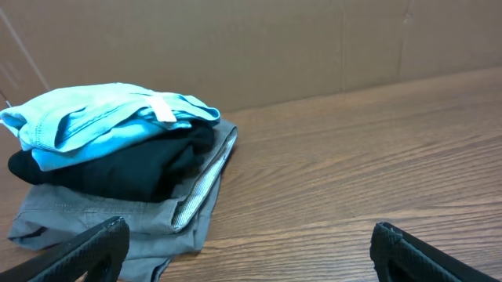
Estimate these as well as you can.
lateral offset of the blue garment at <81, 121> from the gripper fingers?
(A) left 17.5 cm
(B) right 17.5 cm
-> (A)
Does the TCP fall short of the grey garment at <60, 211> after 6 cm along its heading?
(A) Yes
(B) No
-> (A)
How big is the sideways gap from the hand to the dark fabric at <135, 175>, and which way?
(A) left 12.0 cm
(B) right 12.0 cm
-> (A)
How far is it, along the gripper's heading, from the fingertips to the blue garment at <81, 121>?
(A) 37.3 cm
(B) 17.1 cm
-> (B)
How far forward until the jaws are level with the dark fabric at <135, 175>?
(A) 21.3 cm
(B) 10.3 cm
(C) 14.8 cm
-> (C)
